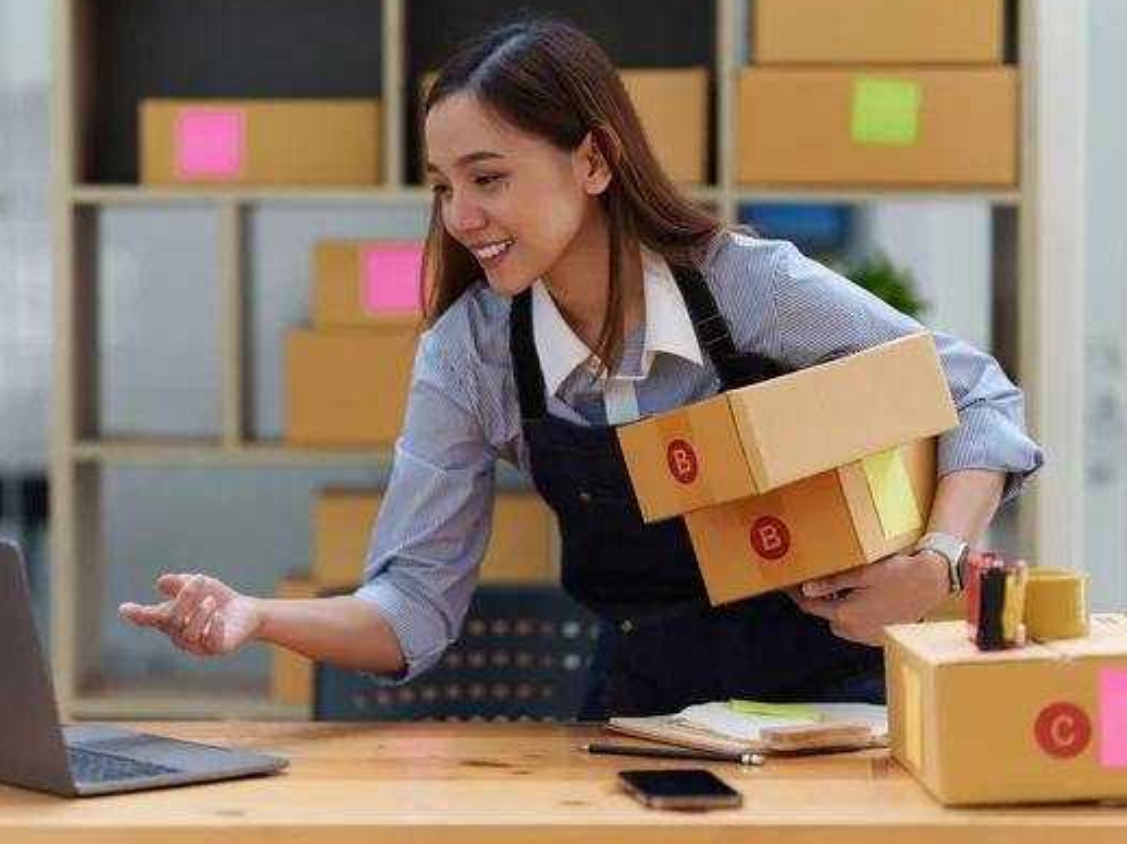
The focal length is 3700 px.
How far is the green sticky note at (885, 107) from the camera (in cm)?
595.4
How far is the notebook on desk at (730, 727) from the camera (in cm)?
316.4
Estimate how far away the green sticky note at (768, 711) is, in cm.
327.5
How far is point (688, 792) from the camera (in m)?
2.728
